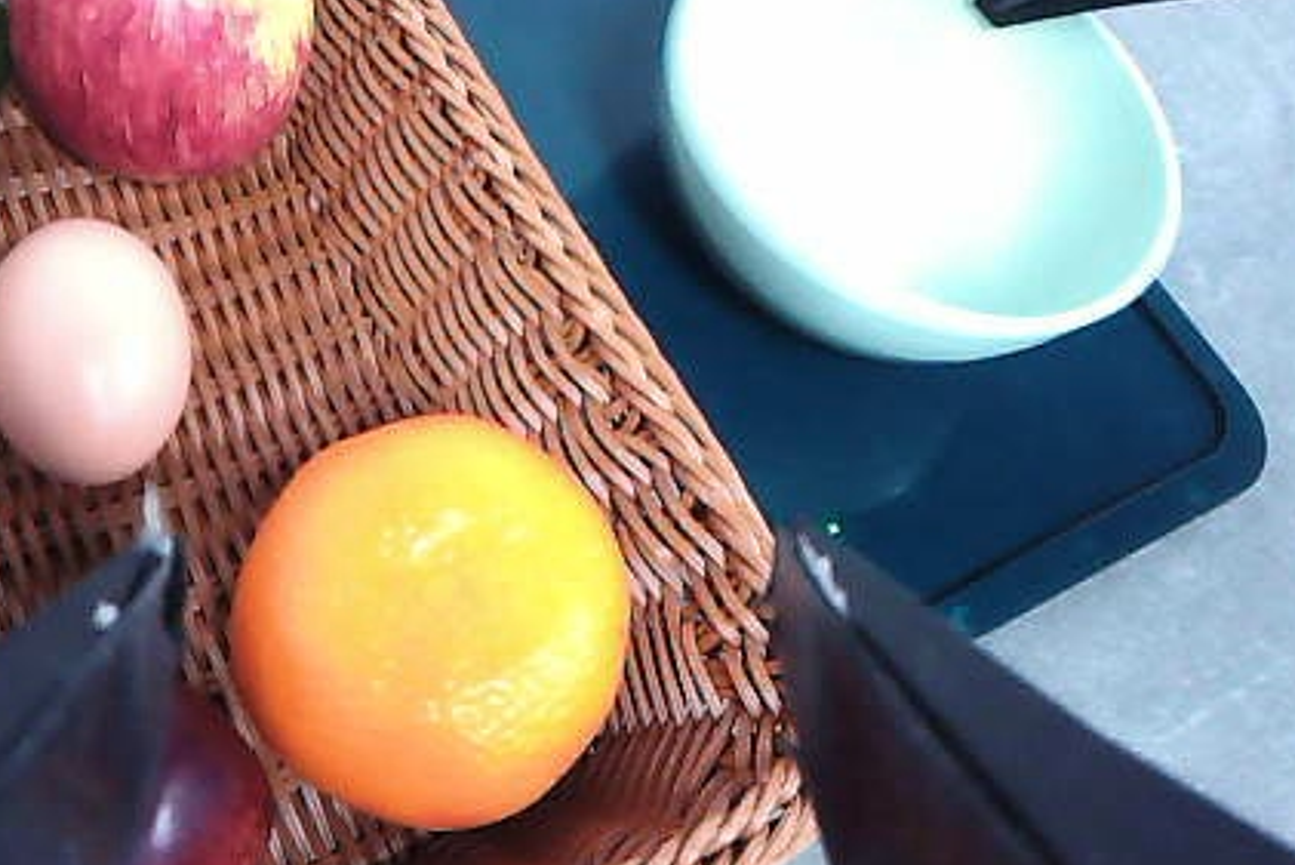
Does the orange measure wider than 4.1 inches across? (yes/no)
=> No
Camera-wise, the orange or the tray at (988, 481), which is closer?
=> The orange
